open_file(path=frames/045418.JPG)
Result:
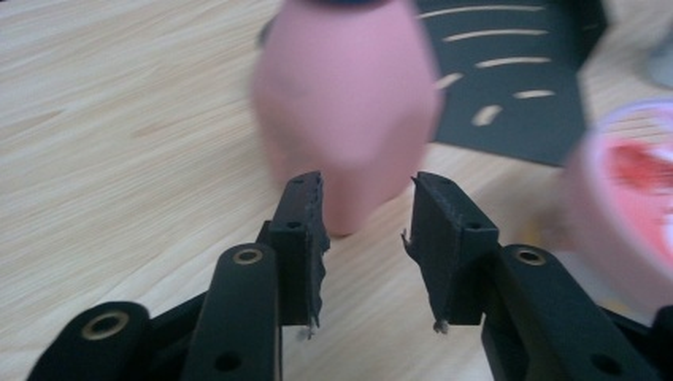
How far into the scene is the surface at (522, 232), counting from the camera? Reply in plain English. It's 0.185 m away.
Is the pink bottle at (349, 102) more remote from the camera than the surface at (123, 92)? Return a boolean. False
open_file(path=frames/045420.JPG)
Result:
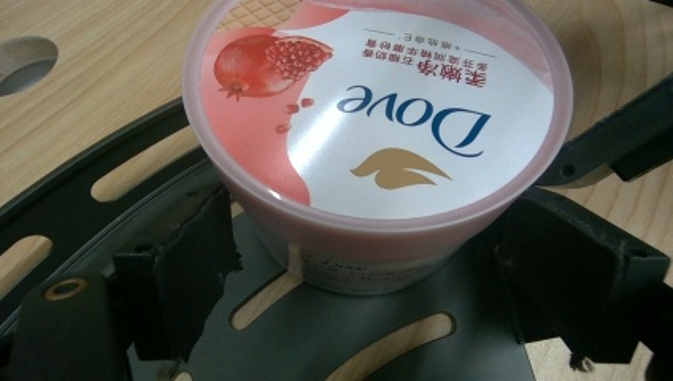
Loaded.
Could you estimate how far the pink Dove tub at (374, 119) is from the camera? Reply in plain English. The depth is 0.080 m.
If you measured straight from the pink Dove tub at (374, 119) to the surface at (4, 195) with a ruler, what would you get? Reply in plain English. Approximately 0.179 m.
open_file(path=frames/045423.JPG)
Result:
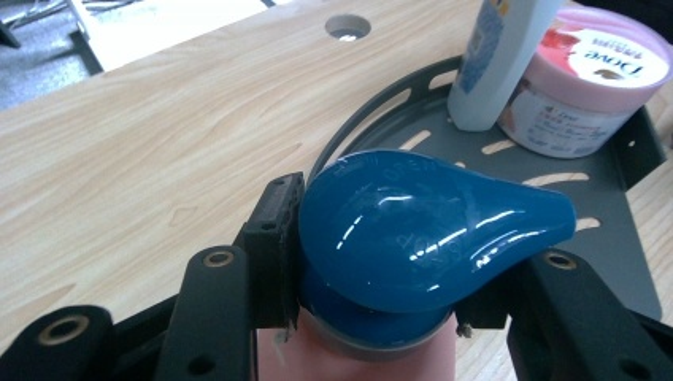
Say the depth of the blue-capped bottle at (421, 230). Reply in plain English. It's roughly 0.069 m from the lens.
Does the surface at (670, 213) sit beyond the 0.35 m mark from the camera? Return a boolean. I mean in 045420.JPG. False
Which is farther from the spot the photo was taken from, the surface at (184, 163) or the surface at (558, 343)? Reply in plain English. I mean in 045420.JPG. The surface at (184, 163) is more distant.
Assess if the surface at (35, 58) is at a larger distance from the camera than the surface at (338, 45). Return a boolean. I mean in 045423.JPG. True
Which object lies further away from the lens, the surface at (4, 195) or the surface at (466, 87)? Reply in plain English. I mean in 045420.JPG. It would be the surface at (4, 195).
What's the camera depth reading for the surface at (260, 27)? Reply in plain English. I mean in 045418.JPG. 0.299 m, roughly.
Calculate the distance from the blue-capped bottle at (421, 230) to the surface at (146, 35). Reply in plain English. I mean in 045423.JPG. approx 1.632 m
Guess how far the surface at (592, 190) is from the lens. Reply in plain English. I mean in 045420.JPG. It's 0.150 m away.
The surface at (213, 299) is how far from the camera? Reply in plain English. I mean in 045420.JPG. 0.083 m or so.
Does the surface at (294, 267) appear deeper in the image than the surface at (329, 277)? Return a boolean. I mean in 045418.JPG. False
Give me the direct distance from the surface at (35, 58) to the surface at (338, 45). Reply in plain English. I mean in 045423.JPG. Roughly 1.519 m in a straight line.
